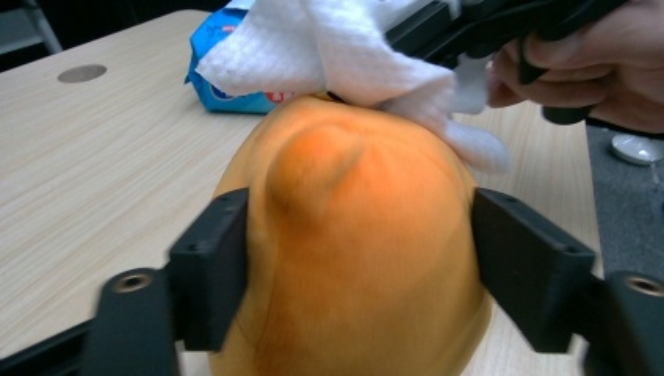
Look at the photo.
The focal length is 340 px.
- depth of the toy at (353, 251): 7.4 centimetres
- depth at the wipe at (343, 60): 10.1 centimetres
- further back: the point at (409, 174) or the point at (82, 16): the point at (82, 16)
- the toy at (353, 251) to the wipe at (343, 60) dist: 5.8 centimetres
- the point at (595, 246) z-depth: 20.9 centimetres
